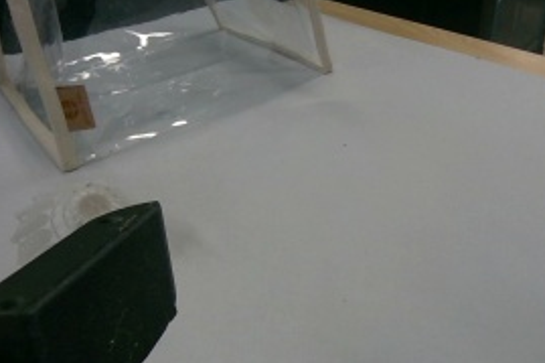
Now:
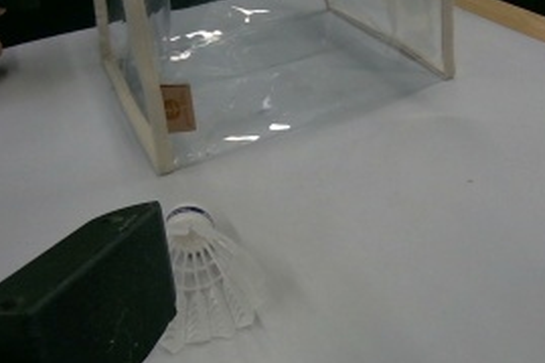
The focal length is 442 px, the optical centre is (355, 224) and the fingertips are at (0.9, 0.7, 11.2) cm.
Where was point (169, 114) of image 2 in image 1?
[67, 114]
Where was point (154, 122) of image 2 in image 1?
[54, 121]
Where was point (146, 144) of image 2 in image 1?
[50, 149]
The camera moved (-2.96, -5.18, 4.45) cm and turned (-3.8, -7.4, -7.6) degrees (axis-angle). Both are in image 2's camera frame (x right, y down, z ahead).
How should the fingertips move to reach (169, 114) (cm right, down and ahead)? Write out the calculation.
Same point in image 1: (67, 114)
Lens distortion: small
With the camera's turn undone = (67, 114) rotated by (3.8, 7.4, 7.6) degrees = (155, 59)
Parallax in y = 59 − 114 = -55 px
Pixels from centre = 59 − 224 = -165 px
Depth = (focal length × move down − pixels from centre × move ahead) ÷ parallax = (442 × (-5.18) − (-165) × 4.45) ÷ (-55) = (-2289.56 − (-734.25)) ÷ (-55) = -1555.31 ÷ (-55) = 28.3 cm
Right of the camera ≈ -12.1 cm
Down from the camera ≈ -7.1 cm
Offset = (right, down, depth) − fingertips = (-12.1, -7.1, 28.3) − (0.9, 0.7, 11.2) = (-13.0, -7.8, 17.1) cm
Would the fingertips close on that exact spot? no
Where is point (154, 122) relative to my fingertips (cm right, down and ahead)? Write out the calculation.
Same point in image 1: (54, 121)
Lens distortion: small
With the camera's turn undone = (54, 121) rotated by (3.8, 7.4, 7.6) degrees = (143, 65)
Parallax in y = 65 − 122 = -57 px
Pixels from centre = 65 − 224 = -159 px
Depth = (focal length × move down − pixels from centre × move ahead) ÷ parallax = (442 × (-5.18) − (-159) × 4.45) ÷ (-57) = (-2289.56 − (-707.55)) ÷ (-57) = -1582.01 ÷ (-57) = 27.8 cm
Right of the camera = (x − centre x) × depth ÷ focal length = (154 − 355) × 27.8 ÷ 442 = -12.6 cm
Down from the camera = (y − centre y) × depth ÷ focal length = (122 − 224) × 27.8 ÷ 442 = -6.4 cm
Offset = (right, down, depth) − fingertips = (-12.6, -6.4, 27.8) − (0.9, 0.7, 11.2) = (-13.5, -7.1, 16.6) cm
Would the fingertips close on that exact spot? no
